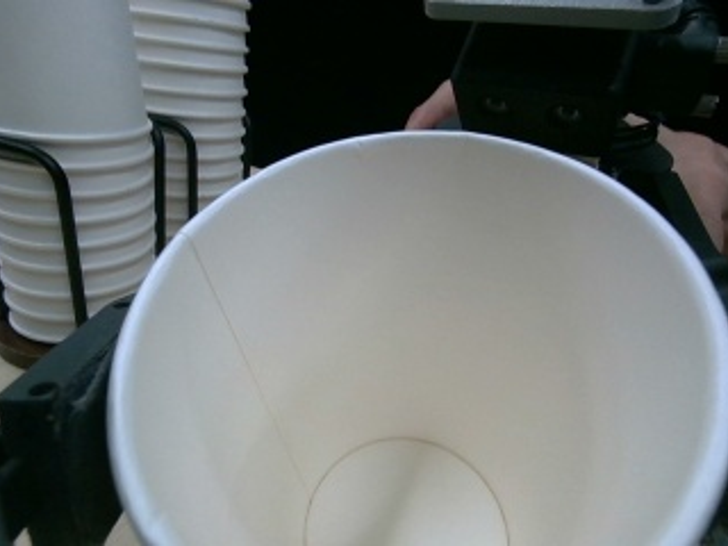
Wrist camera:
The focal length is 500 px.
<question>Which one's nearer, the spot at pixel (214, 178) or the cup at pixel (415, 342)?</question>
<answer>The cup at pixel (415, 342).</answer>
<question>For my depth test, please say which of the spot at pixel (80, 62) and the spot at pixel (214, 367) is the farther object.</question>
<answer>The spot at pixel (80, 62).</answer>
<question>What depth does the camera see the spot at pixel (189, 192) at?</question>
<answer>33.2 cm.</answer>
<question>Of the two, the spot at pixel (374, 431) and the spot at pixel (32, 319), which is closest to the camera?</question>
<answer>The spot at pixel (374, 431).</answer>
